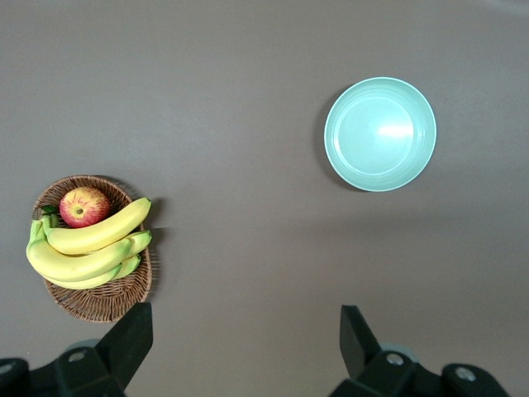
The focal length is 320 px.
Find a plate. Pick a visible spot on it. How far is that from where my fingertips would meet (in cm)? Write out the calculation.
Where the fingertips would meet: pixel (247, 323), depth: about 16.4 cm
Plate: pixel (381, 130), depth: about 58.0 cm
Forward = object depth - fingertip depth = 58.0 - 16.4 = 41.6 cm
Right of the fingertips: about 21.8 cm
Down from the fingertips: about -19.3 cm
Distance = sqrt(forward^2 + right^2 + down^2) = sqrt(41.6^2 + 21.8^2 + (-19.3)^2) = 50.8 cm
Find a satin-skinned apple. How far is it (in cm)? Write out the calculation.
Position in the image: (85, 206)
Edge pixels: (79, 187), (89, 225)
Size in the image = sqrt((89 - 79)^2 + (225 - 187)^2) = 39 px
Real size: about 6.5 cm
Depth = focal length * real size / size in the image = 320 * 6.5 / 39 = 53.3 cm
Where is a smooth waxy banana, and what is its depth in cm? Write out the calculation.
Position in the image: (70, 241)
Edge pixels: (48, 242), (144, 218)
Size in the image = sqrt((144 - 48)^2 + (242 - 218)^2) = 99 px
Real size: about 15.7 cm
Depth = focal length * real size / size in the image = 320 * 15.7 / 99 = 50.7 cm
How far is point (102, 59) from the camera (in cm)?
56.3
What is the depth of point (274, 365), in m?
0.65
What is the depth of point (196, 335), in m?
0.64
